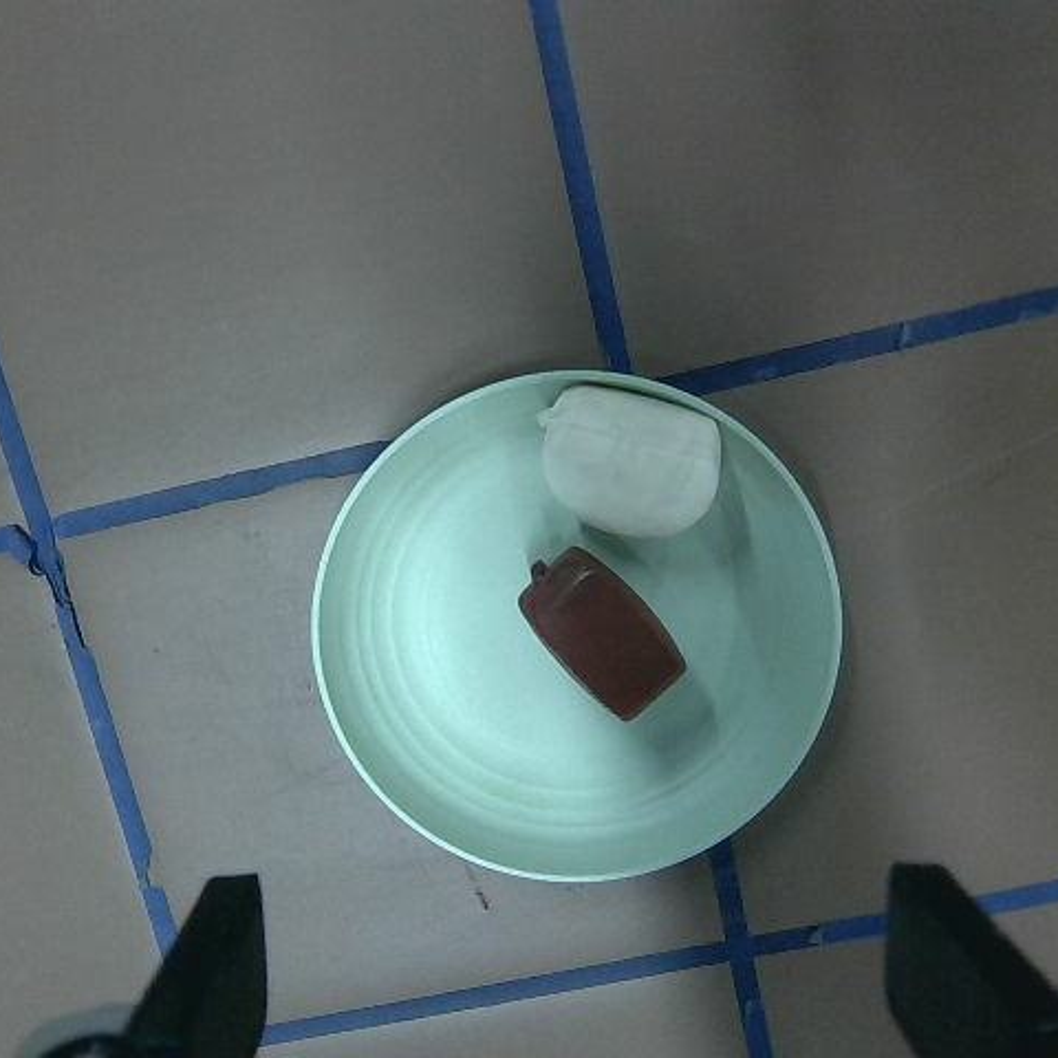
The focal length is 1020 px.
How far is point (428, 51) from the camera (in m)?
0.37
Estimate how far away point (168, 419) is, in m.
0.40
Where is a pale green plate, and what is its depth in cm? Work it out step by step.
Location: (461, 721)
Edges: (314, 625), (840, 625)
Apparent span = 840 - 314 = 526 px
Actual span ≈ 19.8 cm
Depth = focal length · actual span / apparent span = 1020 · 19.8 / 526 = 38.4 cm
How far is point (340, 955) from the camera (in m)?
0.45
